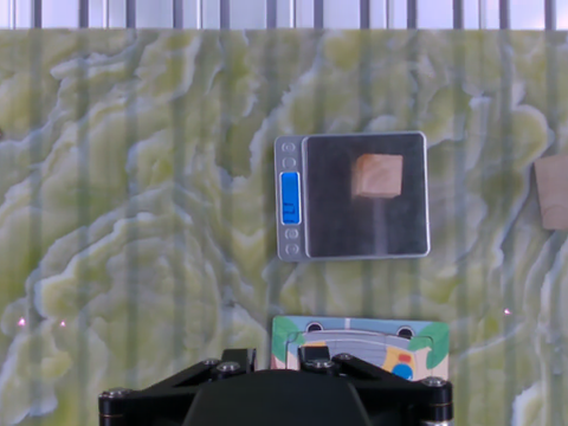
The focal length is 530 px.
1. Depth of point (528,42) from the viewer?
approx. 46.6 cm
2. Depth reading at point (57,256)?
approx. 45.2 cm
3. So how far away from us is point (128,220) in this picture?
approx. 45.4 cm
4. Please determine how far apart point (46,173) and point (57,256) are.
approx. 7.1 cm
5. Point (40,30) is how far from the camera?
approx. 45.7 cm
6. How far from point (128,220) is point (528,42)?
approx. 37.6 cm
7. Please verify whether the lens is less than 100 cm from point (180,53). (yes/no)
yes
